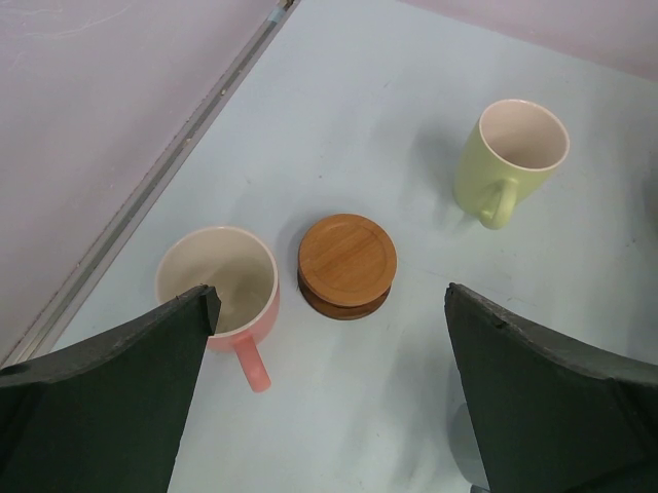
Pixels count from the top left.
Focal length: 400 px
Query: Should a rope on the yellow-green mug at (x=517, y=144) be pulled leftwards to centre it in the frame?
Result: Yes
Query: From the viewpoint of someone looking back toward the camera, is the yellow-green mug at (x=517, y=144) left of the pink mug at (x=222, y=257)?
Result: Yes
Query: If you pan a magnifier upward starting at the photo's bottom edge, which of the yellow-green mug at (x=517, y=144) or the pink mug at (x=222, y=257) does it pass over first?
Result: The pink mug
